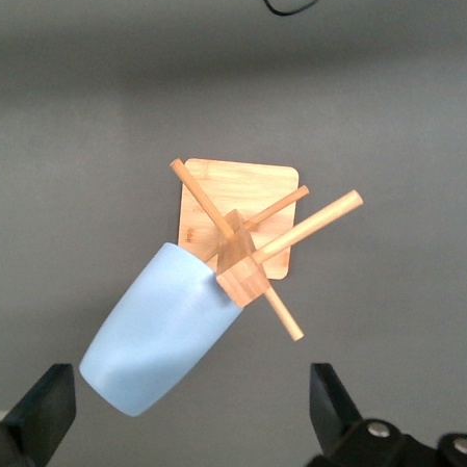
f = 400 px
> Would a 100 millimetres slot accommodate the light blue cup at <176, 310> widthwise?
Yes
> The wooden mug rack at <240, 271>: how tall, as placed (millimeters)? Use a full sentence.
In this pose, the height of the wooden mug rack at <240, 271> is 349 millimetres.
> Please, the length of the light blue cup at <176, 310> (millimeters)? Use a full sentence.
The overall length of the light blue cup at <176, 310> works out to 108 millimetres.
